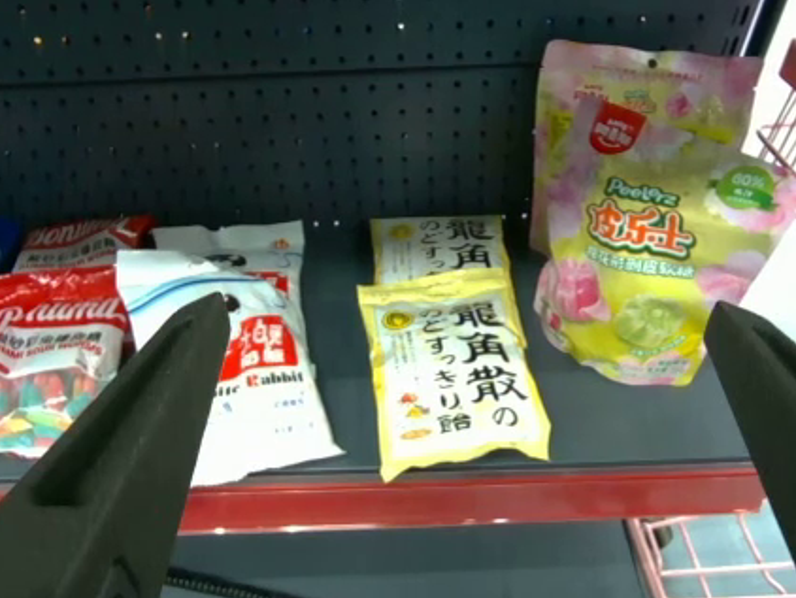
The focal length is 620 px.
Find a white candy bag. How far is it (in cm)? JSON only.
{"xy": [248, 365], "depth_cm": 43.2}
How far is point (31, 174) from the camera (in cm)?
54.9
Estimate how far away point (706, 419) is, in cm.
46.7
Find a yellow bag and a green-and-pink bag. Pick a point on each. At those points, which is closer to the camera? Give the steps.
Yellow bag: at (455, 365), depth ≈ 46.7 cm
Green-and-pink bag: at (651, 204), depth ≈ 40.5 cm
Depths: 40.5 < 46.7
Answer: green-and-pink bag
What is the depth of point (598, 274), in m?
0.448
